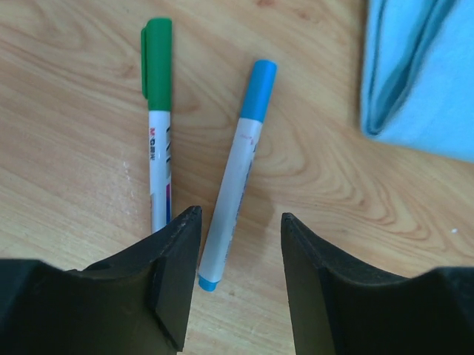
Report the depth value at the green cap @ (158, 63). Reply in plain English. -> The depth of the green cap @ (158, 63) is 13.3 centimetres.
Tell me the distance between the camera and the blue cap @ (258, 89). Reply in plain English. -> Along the camera's viewing axis, the blue cap @ (258, 89) is 14.3 centimetres out.
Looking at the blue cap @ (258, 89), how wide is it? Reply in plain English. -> The blue cap @ (258, 89) is roughly 1.2 centimetres across.
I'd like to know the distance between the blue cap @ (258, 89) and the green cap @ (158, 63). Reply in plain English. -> The green cap @ (158, 63) lies at a distance from the blue cap @ (258, 89) of about 4.9 centimetres.
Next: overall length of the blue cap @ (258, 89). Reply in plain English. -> Based on the photo, the length of the blue cap @ (258, 89) is estimated at 3.0 centimetres.
